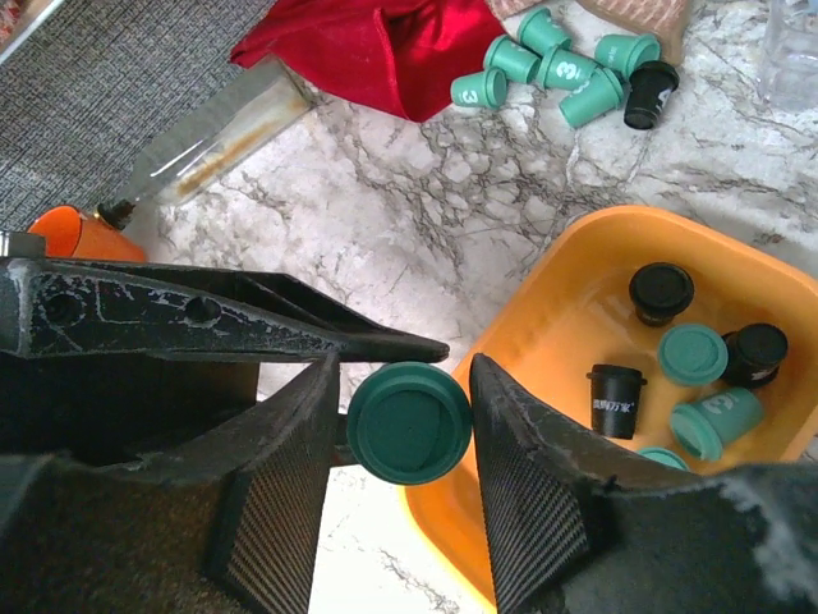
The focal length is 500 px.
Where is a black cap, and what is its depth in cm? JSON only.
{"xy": [655, 79], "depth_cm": 37.4}
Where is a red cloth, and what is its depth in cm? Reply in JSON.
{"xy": [390, 56], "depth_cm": 46.2}
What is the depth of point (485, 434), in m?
0.12
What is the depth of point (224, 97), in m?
0.52
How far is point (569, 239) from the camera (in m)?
0.32
